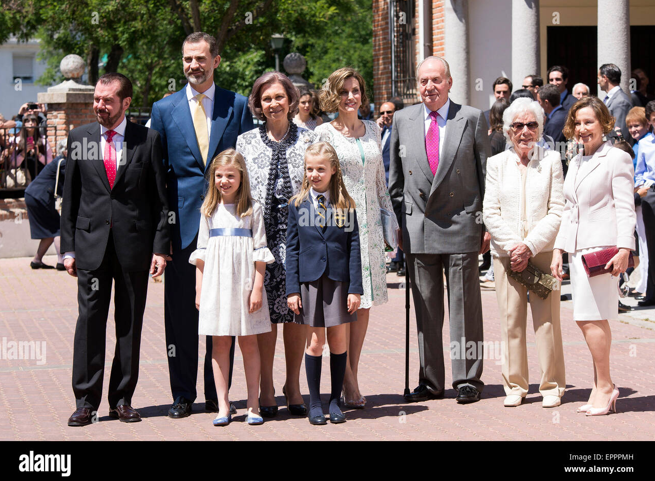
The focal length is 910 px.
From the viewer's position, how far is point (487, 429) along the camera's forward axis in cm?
547

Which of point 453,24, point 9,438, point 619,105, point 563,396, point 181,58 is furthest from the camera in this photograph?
point 181,58

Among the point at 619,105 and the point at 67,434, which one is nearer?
the point at 67,434

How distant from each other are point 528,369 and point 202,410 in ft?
7.75

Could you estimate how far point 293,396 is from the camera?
5990 mm

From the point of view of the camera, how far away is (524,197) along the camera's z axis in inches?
239

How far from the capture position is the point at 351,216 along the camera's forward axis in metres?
5.77

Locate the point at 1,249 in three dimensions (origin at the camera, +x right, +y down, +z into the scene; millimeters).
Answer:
(-5598, 154, 15711)

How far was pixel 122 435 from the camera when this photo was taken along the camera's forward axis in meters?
5.41

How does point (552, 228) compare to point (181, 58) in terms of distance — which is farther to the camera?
point (181, 58)

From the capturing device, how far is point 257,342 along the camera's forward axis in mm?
5967

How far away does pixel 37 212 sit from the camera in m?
14.1

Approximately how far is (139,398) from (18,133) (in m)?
10.9

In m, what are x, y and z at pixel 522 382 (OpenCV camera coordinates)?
(1.31, 0.96, 6.15)

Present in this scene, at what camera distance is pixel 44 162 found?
1646 centimetres

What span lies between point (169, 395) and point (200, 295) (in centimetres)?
120

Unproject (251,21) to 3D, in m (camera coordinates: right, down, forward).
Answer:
(-1.77, -5.08, 21.19)

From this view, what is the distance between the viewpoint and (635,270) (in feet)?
36.4

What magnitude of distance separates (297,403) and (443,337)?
3067mm

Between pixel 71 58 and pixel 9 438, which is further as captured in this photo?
pixel 71 58

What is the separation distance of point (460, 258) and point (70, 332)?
4.62 metres

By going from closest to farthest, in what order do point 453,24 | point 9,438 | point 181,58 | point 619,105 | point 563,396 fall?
point 9,438
point 563,396
point 619,105
point 453,24
point 181,58

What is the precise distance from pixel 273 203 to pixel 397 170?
106cm
